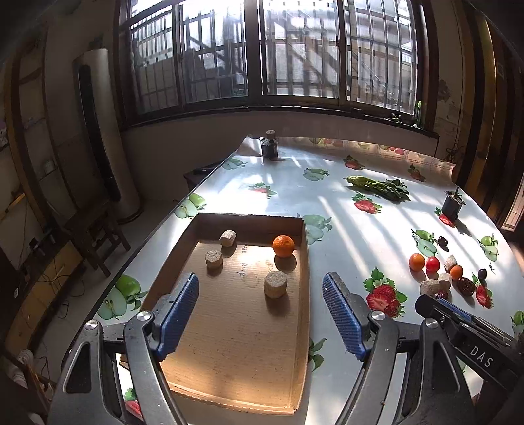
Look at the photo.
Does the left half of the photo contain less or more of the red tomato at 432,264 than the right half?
Less.
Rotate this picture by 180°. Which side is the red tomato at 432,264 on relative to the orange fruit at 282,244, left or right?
Left.
